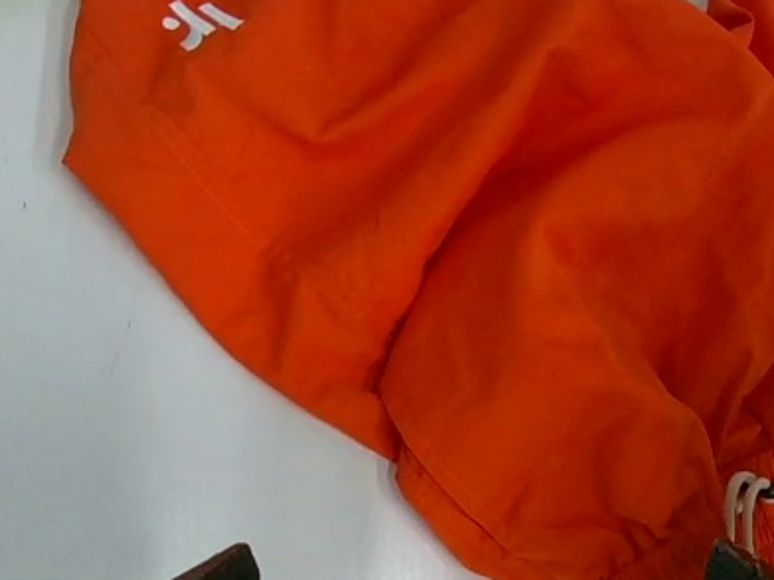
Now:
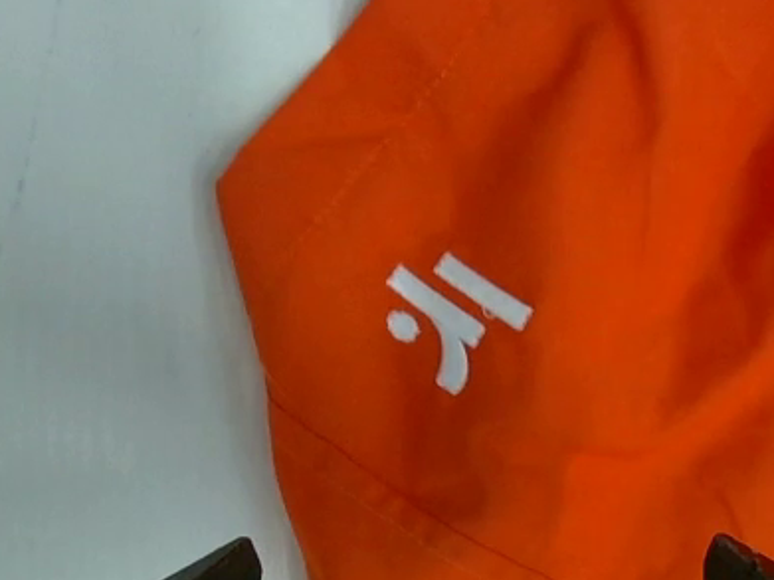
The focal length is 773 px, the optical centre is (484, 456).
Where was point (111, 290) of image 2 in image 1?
[169, 374]
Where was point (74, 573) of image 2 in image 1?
[148, 530]
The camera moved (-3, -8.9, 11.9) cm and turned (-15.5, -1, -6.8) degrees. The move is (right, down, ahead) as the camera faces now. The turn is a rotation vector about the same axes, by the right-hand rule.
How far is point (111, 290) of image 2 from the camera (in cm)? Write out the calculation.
Match in image 1: (169, 374)
Lens distortion: small
Corrected for the turn = (169, 374) rotated by (15.5, 1, 6.8) degrees = (187, 113)
Shift in y = 113 − 290 = -177 px
Pixels from centre = 113 − 456 = -343 px
Depth = (focal length × move down − pixels from centre × move ahead) ÷ shift = (773 × (-8.9) − (-343) × 11.9) ÷ (-177) = (-6879.7 − (-4081.7)) ÷ (-177) = -2798 ÷ (-177) = 15.8 cm
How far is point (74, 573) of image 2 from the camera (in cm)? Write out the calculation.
Match in image 1: (148, 530)
Lens distortion: small
Corrected for the turn = (148, 530) rotated by (15.5, 1, 6.8) degrees = (164, 280)
Shift in y = 280 − 573 = -293 px
Pixels from centre = 280 − 456 = -176 px
Depth = (focal length × move down − pixels from centre × move ahead) ÷ shift = (773 × (-8.9) − (-176) × 11.9) ÷ (-293) = (-6879.7 − (-2094.4)) ÷ (-293) = -4785.3 ÷ (-293) = 16.3 cm
